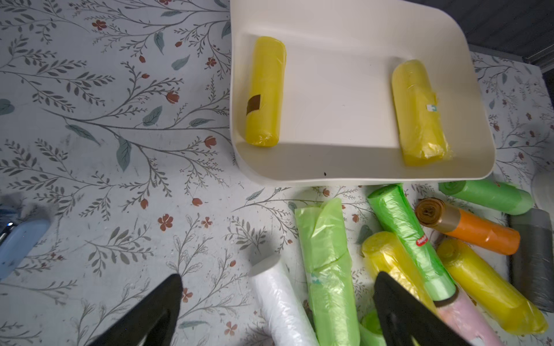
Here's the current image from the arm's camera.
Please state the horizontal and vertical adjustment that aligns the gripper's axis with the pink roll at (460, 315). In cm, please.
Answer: 22.7 cm right / 16.6 cm down
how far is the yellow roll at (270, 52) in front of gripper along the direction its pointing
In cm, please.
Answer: 22.6 cm
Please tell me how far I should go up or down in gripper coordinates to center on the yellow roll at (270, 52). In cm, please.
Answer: 10.5 cm up
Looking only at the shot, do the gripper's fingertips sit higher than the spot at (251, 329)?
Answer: yes
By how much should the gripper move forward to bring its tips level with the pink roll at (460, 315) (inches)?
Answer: 3.0 in
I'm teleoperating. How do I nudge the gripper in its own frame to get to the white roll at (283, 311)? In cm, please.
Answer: 0.7 cm right / 11.6 cm down / 5.2 cm forward
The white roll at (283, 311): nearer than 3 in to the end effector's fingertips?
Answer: no
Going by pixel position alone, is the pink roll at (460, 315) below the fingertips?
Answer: yes
